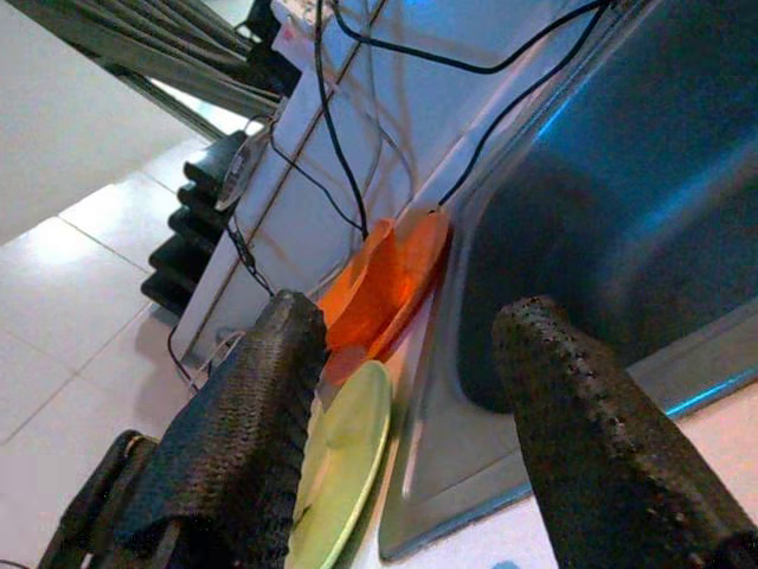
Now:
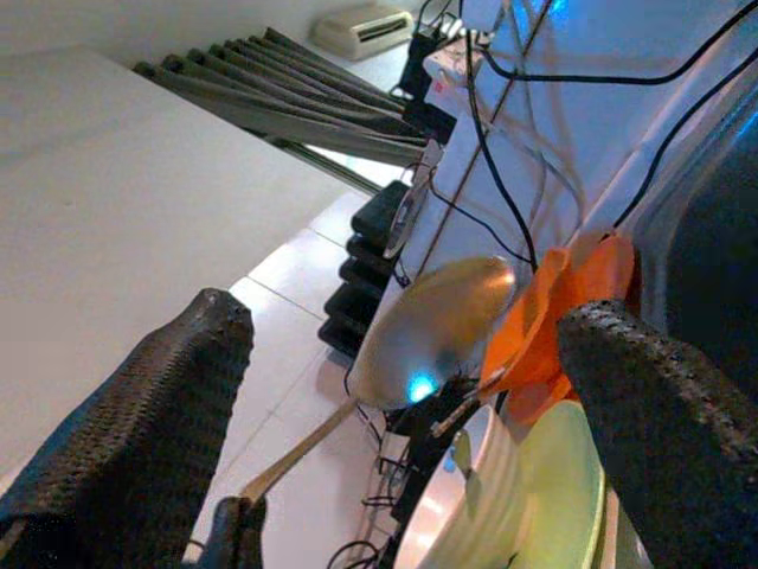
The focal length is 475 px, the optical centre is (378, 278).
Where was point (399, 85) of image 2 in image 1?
[246, 24]
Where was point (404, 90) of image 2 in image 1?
[251, 31]
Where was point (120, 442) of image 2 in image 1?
on the gripper
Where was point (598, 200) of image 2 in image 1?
[429, 178]
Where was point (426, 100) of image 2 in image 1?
[274, 46]
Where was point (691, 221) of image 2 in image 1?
[496, 204]
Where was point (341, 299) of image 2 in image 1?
[170, 251]
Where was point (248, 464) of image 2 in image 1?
[40, 429]
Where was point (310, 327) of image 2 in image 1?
[133, 280]
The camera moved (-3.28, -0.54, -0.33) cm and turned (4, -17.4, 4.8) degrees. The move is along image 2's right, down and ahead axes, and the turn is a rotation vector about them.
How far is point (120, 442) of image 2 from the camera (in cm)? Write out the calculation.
In image 1: it moves with the camera, so can't triangulate
Estimated depth ≈ 6.0 cm
